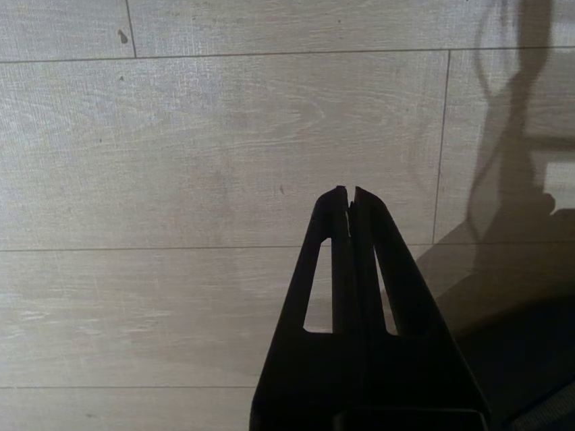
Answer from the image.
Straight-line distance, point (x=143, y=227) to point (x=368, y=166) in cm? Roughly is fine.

25 cm

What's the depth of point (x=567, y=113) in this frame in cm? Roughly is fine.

About 40 cm from the camera.

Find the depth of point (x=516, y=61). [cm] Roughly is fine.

39 cm from the camera.

